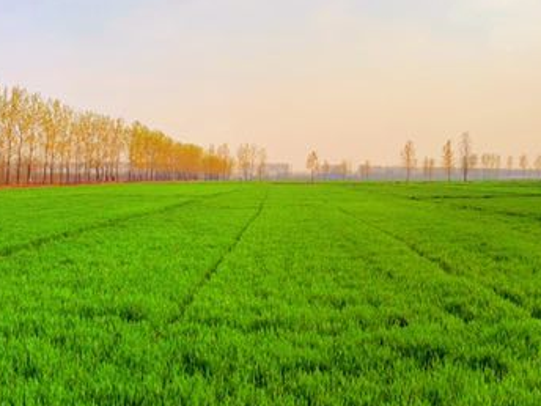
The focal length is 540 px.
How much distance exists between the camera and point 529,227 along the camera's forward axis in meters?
22.7

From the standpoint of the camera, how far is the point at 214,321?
8147 mm

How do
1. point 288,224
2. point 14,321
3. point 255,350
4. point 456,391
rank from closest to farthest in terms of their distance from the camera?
point 456,391 → point 255,350 → point 14,321 → point 288,224

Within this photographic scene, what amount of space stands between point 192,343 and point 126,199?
45398 mm

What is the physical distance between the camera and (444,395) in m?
4.99

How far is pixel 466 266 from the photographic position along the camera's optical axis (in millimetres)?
12907

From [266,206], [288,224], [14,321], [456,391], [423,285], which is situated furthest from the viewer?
[266,206]

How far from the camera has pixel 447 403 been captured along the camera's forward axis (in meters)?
4.81

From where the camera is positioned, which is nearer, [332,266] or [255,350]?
[255,350]

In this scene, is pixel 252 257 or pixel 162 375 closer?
pixel 162 375

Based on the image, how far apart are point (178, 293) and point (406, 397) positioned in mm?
6047

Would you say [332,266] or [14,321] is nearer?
[14,321]

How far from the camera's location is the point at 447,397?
194 inches

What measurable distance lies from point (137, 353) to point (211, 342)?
3.07ft

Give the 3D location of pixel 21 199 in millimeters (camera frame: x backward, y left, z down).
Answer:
(-49209, 21844, -394)

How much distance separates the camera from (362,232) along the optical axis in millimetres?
22029

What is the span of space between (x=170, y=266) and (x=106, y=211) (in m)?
21.4

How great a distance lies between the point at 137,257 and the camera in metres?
15.0

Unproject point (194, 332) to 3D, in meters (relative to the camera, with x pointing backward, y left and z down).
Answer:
(-7.50, 1.01, 1.77)

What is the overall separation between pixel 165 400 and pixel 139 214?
1072 inches

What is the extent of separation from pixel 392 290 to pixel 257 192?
62.4 m

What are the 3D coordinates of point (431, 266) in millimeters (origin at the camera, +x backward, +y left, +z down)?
(-13105, -4023, 1575)

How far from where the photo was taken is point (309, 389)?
5.21 metres
